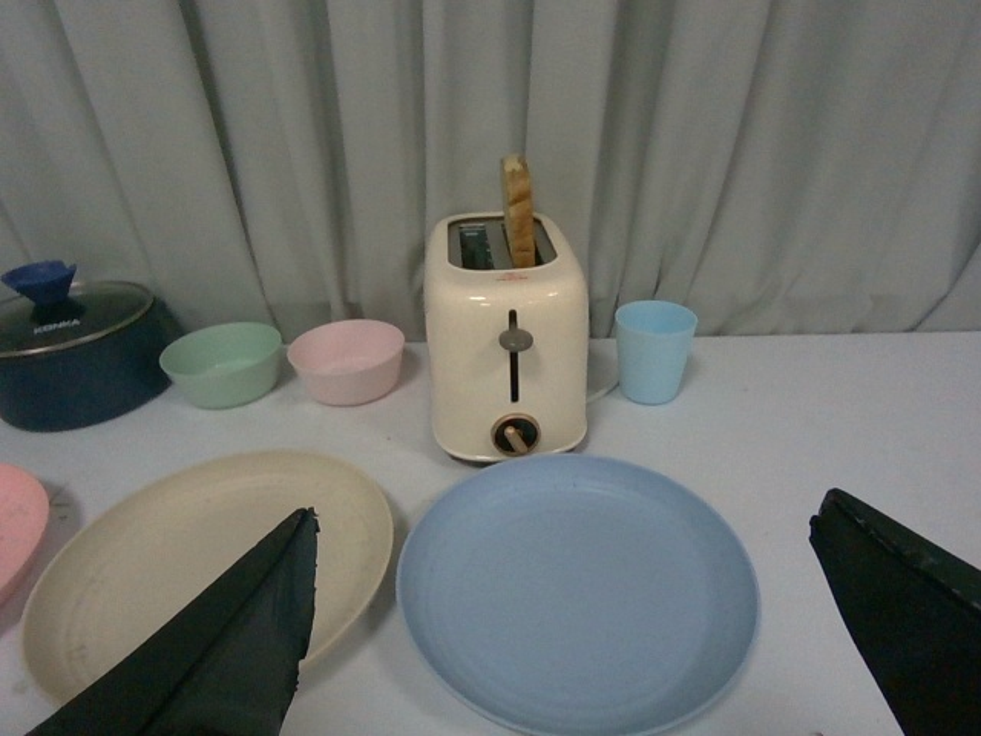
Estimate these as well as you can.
Input: If a hand at the photo's centre reaches for the beige plate at (169,552), does it go left or right?
Output: Left
Input: Moving the beige plate at (169,552) away from the photo's centre by pushing: which side is the pusher on, right or left?
Output: Right
